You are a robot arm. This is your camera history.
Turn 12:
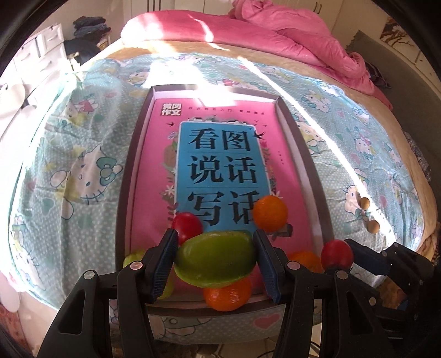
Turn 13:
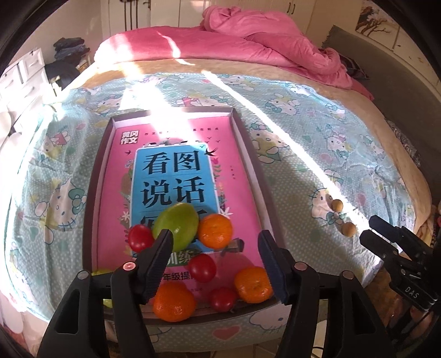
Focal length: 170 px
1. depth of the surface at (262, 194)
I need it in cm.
21.3 centimeters
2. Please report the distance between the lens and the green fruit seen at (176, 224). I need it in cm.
15.2 centimeters
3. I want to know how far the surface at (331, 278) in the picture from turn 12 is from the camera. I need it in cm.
6.4 centimeters
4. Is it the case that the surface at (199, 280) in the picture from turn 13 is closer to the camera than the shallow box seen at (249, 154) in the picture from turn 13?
yes
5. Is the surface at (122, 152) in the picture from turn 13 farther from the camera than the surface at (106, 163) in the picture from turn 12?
yes
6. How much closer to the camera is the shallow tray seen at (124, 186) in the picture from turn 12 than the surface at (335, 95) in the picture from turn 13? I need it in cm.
42.1 centimeters
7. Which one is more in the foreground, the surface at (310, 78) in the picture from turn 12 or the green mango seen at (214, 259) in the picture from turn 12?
the green mango seen at (214, 259) in the picture from turn 12
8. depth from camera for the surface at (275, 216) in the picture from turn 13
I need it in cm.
18.8 centimeters
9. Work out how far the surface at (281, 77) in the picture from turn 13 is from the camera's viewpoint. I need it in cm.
51.4 centimeters
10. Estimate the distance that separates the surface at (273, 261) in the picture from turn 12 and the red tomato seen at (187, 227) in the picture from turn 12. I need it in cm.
8.4 centimeters
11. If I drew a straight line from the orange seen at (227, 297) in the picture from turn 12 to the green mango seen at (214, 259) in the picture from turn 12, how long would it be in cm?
5.3 centimeters
